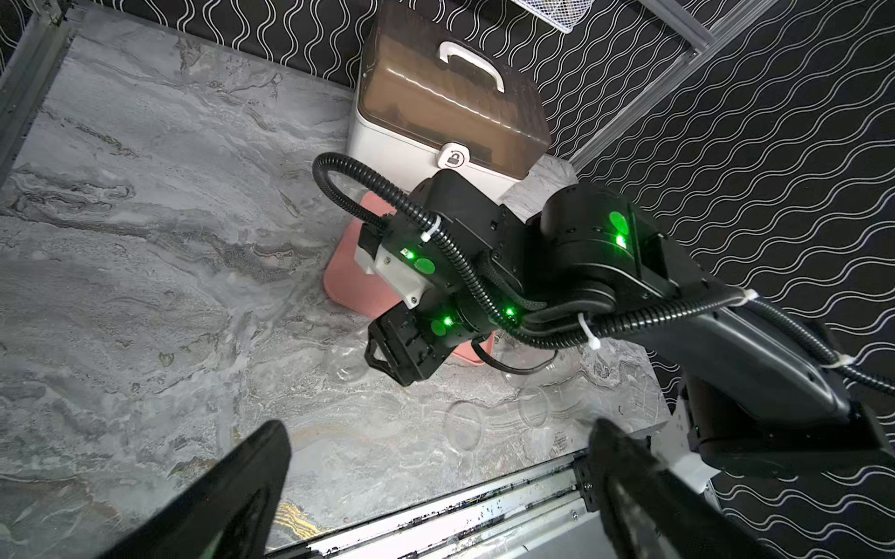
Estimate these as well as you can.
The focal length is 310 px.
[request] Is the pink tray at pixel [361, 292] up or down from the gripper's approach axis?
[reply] down
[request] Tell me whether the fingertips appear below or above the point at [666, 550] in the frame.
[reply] above
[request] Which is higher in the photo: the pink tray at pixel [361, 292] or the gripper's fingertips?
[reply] the pink tray at pixel [361, 292]
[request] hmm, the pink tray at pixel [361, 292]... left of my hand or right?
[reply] left
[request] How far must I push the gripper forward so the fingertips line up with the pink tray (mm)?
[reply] 353
